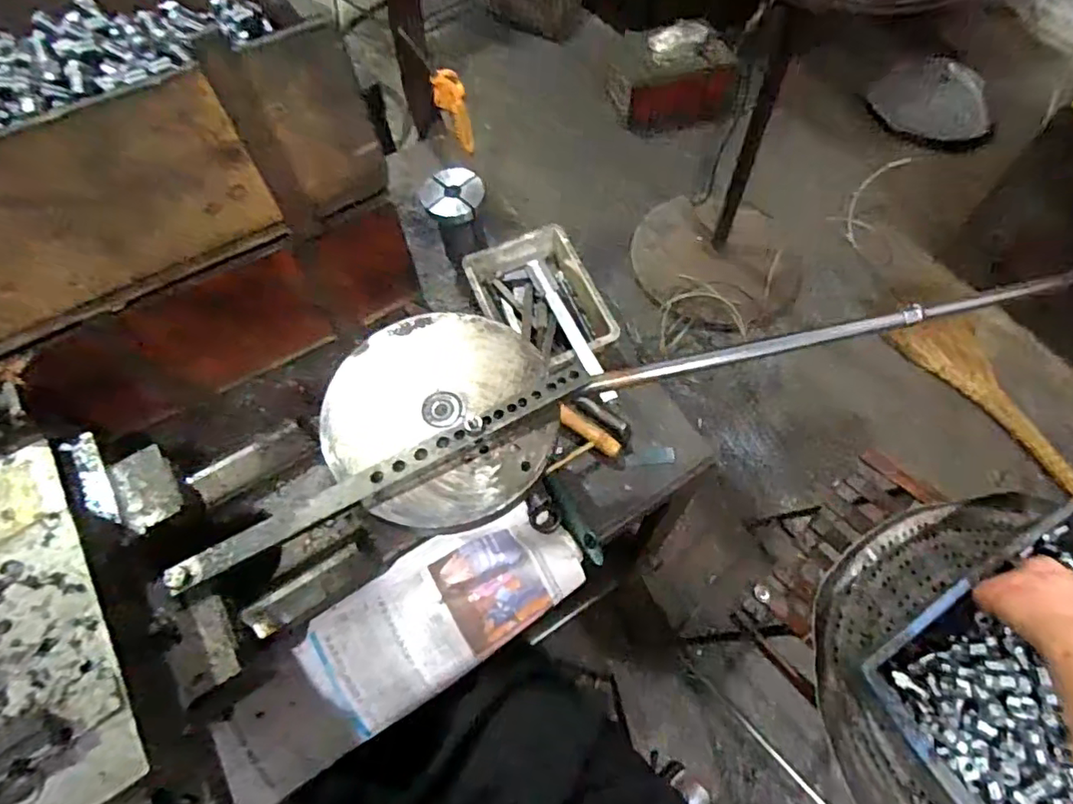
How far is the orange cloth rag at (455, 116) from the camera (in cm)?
84.0
